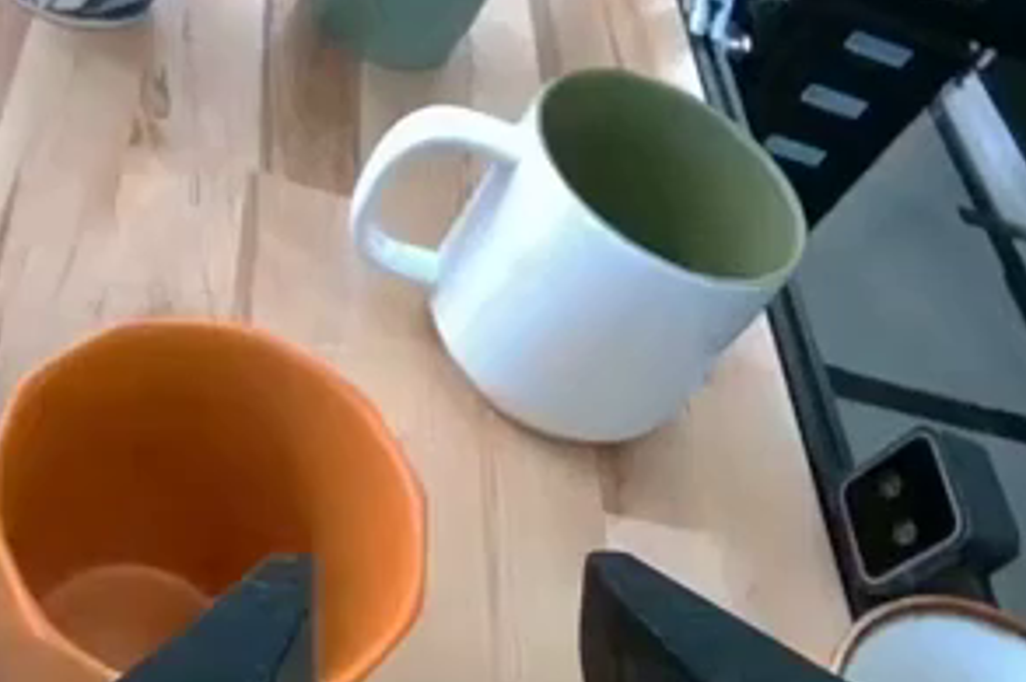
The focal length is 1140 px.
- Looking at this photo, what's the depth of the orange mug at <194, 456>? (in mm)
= 269
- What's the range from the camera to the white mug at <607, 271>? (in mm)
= 334
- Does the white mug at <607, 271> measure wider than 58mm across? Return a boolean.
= true
